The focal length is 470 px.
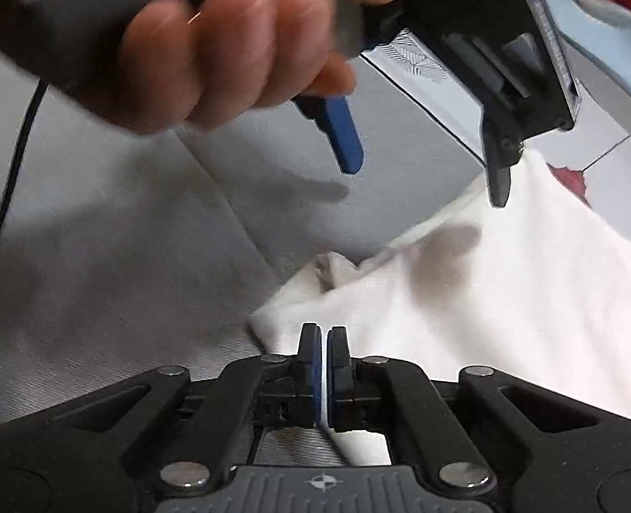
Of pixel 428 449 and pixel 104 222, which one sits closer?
pixel 428 449

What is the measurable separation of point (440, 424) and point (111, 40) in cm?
10.5

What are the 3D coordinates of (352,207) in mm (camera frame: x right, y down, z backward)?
(23, -31, -297)

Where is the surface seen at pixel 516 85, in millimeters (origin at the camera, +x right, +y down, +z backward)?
(80, -68, -168)

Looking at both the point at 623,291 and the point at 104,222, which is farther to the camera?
the point at 623,291

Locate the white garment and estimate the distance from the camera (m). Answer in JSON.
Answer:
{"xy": [552, 308], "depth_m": 0.268}

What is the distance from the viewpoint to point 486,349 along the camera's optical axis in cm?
24.5

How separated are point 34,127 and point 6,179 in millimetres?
50

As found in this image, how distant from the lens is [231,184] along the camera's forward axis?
0.284 metres

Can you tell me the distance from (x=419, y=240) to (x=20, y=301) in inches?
9.01

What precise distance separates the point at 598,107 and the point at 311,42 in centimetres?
57.6

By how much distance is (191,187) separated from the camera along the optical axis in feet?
0.898

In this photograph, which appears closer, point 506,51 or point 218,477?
point 218,477

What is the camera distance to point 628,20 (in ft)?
2.063

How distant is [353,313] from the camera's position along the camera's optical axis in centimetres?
24.4

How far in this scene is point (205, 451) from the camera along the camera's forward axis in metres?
0.065

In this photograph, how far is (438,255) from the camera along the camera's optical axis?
278 mm

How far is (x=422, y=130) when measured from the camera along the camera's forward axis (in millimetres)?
369
